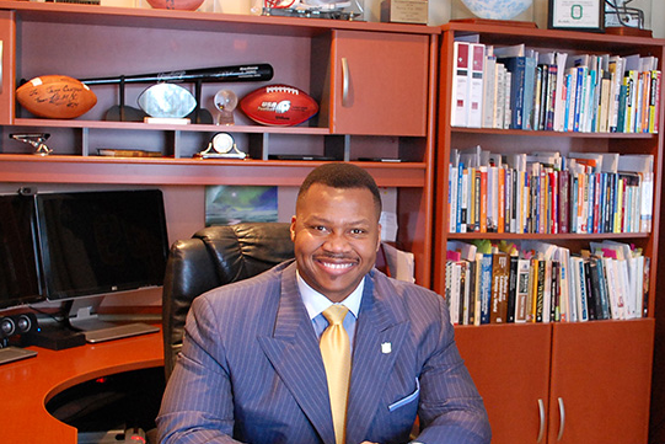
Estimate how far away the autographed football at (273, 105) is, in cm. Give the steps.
Edge pixels: (238, 105), (318, 105)
Actual size ≈ 29.8 cm
Size in pixels = 318 - 238 = 80 px
Focal length ≈ 890 px
Distance = focal length × actual size / size in pixels = 890 × 29.8 / 80 = 331.5 cm
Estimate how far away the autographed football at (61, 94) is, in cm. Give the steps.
Edge pixels: (15, 97), (96, 97)
Actual size ≈ 27.9 cm
Size in pixels = 96 - 15 = 81 px
Distance = focal length × actual size / size in pixels = 890 × 27.9 / 81 = 306.6 cm
